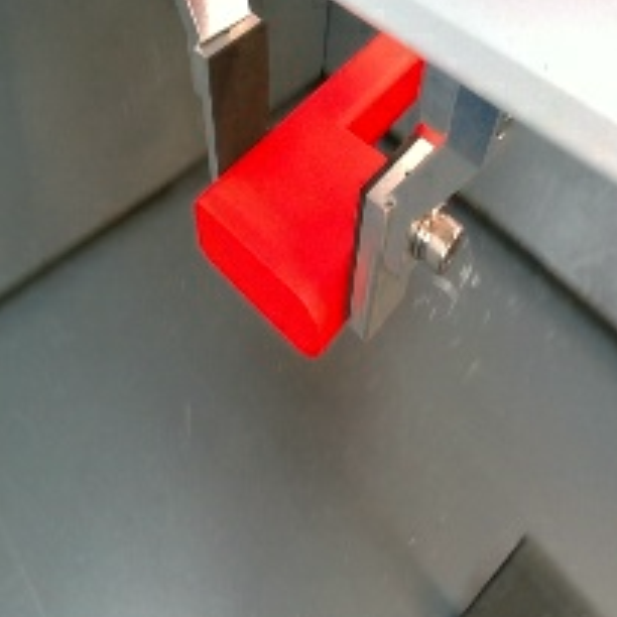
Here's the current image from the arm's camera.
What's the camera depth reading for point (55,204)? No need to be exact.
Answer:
0.22 metres.
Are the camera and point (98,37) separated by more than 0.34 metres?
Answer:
No.
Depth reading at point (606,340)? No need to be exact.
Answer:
0.25 metres.
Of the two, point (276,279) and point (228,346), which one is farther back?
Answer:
Point (228,346).
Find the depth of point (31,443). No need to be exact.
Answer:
0.19 metres.
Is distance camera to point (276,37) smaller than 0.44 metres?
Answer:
Yes.
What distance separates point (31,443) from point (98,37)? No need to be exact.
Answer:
0.15 metres.
